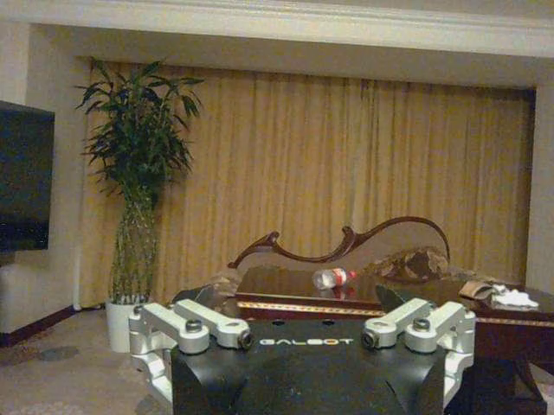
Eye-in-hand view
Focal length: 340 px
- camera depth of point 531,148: 3.179 m.
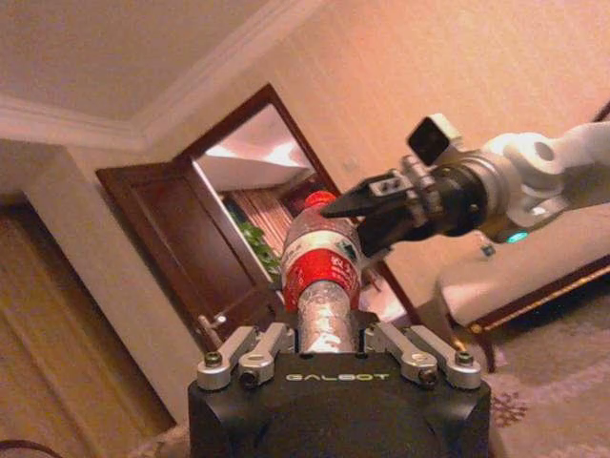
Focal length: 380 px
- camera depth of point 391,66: 2.351 m.
